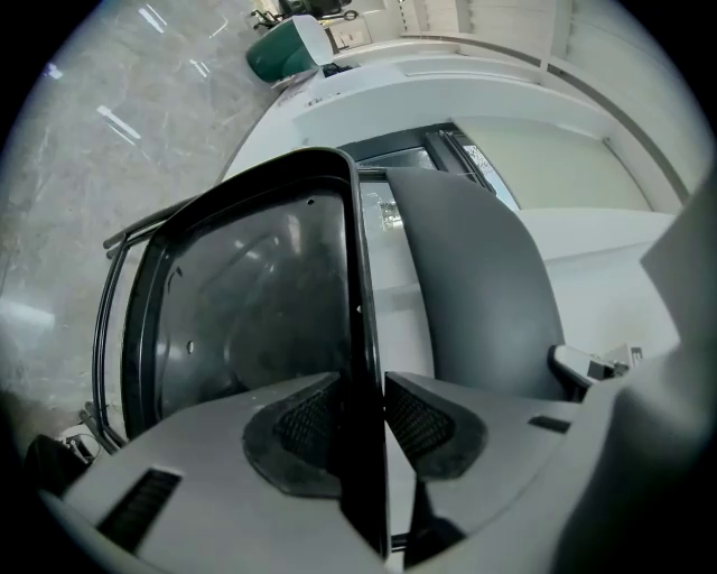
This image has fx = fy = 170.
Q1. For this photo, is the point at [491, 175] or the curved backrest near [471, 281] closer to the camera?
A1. Pretty sure it's the curved backrest near [471, 281].

